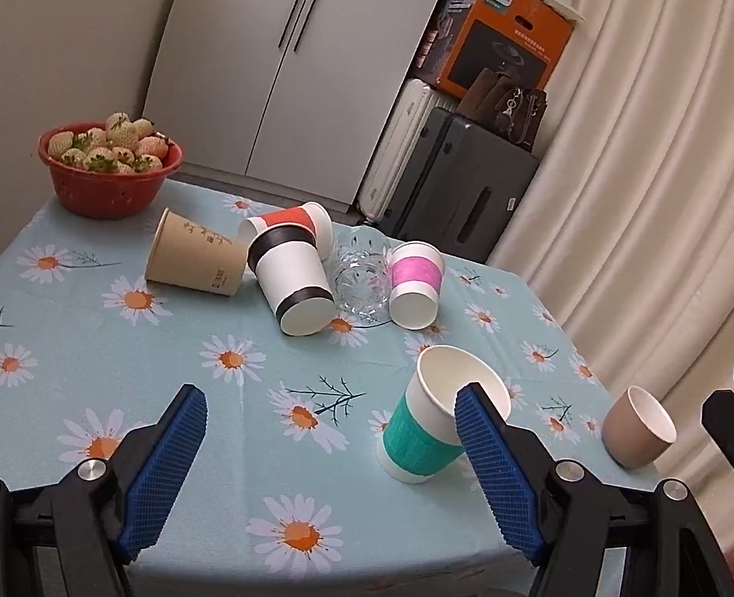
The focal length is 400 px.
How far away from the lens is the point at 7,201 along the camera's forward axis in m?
0.572

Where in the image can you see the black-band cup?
(291,286)

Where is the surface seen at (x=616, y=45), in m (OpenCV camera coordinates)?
(0.891, -0.853, 0.986)

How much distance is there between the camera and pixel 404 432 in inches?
10.39

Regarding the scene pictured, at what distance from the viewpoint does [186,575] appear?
0.169 m

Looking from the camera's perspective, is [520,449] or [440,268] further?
[440,268]

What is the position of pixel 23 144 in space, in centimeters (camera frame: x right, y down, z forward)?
(-72.0, -32.5, 56.8)

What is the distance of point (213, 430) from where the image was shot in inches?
10.05

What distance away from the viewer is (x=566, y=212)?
121.7 cm

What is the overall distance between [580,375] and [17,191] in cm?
114.4

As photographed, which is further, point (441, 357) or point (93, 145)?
point (93, 145)

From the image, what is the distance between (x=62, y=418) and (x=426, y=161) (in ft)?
4.520

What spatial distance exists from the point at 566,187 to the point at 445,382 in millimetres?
1214

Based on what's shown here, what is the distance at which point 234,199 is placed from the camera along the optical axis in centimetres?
54.1

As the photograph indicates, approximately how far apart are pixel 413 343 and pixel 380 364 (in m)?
0.068

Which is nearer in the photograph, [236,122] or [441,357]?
[441,357]

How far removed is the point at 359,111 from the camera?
1562mm

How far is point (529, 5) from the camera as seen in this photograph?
1122 mm
